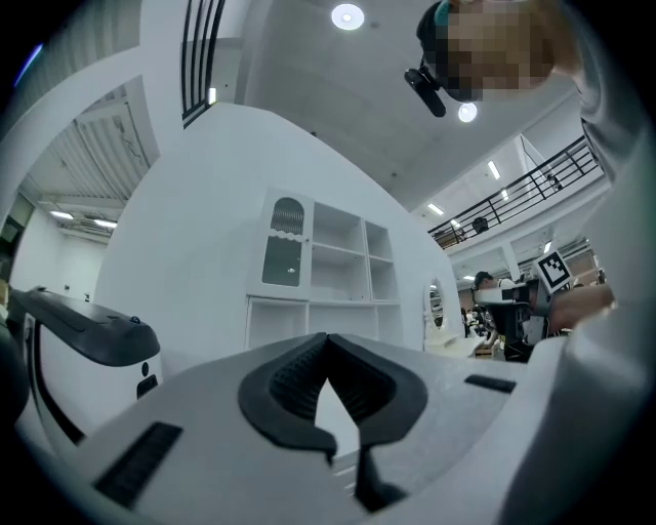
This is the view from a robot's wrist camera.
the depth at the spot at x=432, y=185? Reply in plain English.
Its depth is about 431 cm.
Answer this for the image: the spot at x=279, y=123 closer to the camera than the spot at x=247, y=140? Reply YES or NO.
NO
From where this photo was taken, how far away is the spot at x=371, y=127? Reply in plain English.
Maybe 353 cm.
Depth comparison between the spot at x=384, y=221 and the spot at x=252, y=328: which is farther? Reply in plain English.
The spot at x=384, y=221, by depth.
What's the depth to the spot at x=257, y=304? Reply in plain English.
Approximately 82 cm.
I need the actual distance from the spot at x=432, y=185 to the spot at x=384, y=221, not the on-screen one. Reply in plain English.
They're about 440 cm apart.
